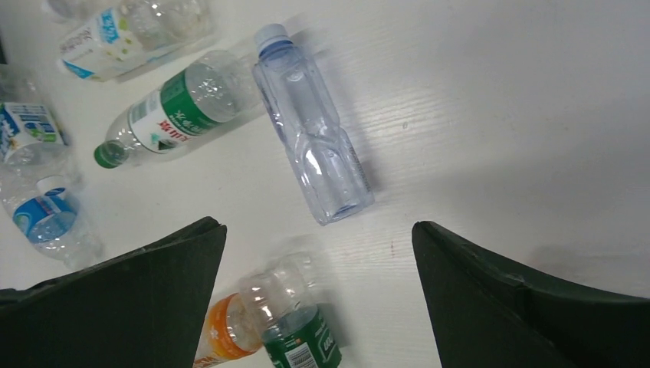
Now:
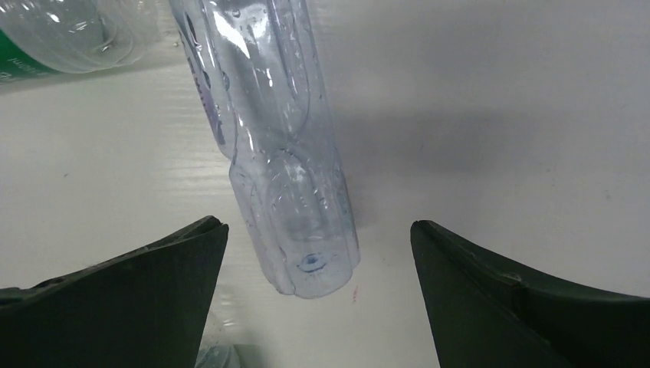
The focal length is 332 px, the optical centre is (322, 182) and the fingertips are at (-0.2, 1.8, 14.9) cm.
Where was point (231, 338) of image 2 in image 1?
[313, 298]
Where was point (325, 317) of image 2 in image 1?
[376, 273]
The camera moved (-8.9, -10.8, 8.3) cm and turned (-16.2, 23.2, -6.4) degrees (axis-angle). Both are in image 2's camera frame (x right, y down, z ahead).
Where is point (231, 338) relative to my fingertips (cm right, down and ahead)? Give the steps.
Same point in image 1: (313, 298)
Lens distortion: small
Corrected for the turn = (313, 298) rotated by (16.2, -23.2, 6.4) degrees = (164, 196)
Disparity in y = 196 - 338 = -142 px
Pixels from centre = 196 - 182 = 14 px
Depth = (focal length * move down - pixels from centre * move ahead) / disparity = (332 * (-10.8) - 14 * 8.3) / (-142) = (-3585.6 - 116.2) / (-142) = -3701.8 / (-142) = 26.1 cm
Right of the camera = (x - centre x) * depth / focal length = (231 - 322) * 26.1 / 332 = -7.2 cm
Down from the camera = (y - centre y) * depth / focal length = (338 - 182) * 26.1 / 332 = 12.3 cm
Offset = (right, down, depth) - fingertips = (-7.2, 12.3, 26.1) - (-0.2, 1.8, 14.9) = (-7.0, 10.5, 11.2) cm
Between the fingers? no
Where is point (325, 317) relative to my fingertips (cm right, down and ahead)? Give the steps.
Same point in image 1: (376, 273)
Lens distortion: small
Corrected for the turn = (376, 273) rotated by (16.2, -23.2, 6.4) degrees = (234, 174)
Disparity in y = 174 - 317 = -143 px
Pixels from centre = 174 - 182 = -8 px
Depth = (focal length * move down - pixels from centre * move ahead) / disparity = (332 * (-10.8) - (-8) * 8.3) / (-143) = (-3585.6 - (-66.4)) / (-143) = -3519.2 / (-143) = 24.6 cm
Right of the camera = (x - centre x) * depth / focal length = (325 - 322) * 24.6 / 332 = 0.2 cm
Down from the camera = (y - centre y) * depth / focal length = (317 - 182) * 24.6 / 332 = 10.0 cm
Offset = (right, down, depth) - fingertips = (0.2, 10.0, 24.6) - (-0.2, 1.8, 14.9) = (0.4, 8.2, 9.7) cm
Between the fingers? no
